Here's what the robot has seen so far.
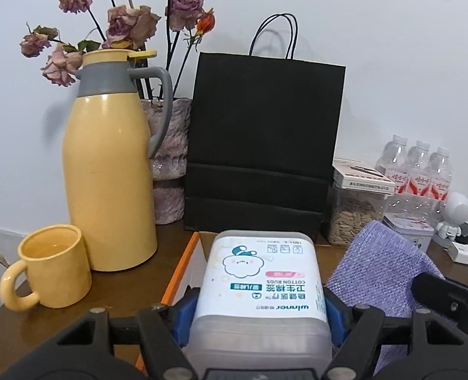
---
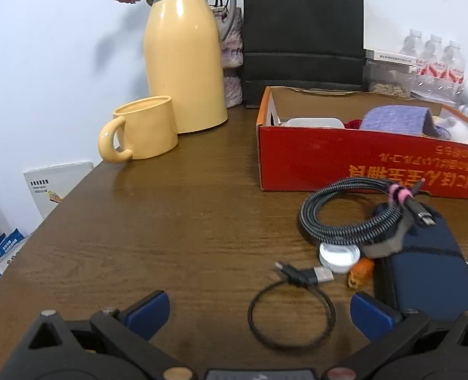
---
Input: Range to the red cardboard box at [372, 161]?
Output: 24.5 centimeters
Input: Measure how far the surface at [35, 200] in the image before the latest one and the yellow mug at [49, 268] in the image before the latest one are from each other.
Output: 56.2 centimeters
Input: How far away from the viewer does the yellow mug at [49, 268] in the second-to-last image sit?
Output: 26.7 centimeters
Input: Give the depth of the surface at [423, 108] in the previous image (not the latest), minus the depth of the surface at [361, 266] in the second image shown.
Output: 33.1 centimeters
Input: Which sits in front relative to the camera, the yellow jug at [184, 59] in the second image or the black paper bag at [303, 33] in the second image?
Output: The yellow jug
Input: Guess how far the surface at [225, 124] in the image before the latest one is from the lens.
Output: 46.7 centimeters
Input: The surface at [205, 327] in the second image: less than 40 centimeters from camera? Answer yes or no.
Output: Yes
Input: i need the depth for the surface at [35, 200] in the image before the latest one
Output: 68.0 centimeters
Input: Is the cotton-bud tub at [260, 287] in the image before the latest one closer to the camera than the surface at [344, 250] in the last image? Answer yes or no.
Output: Yes
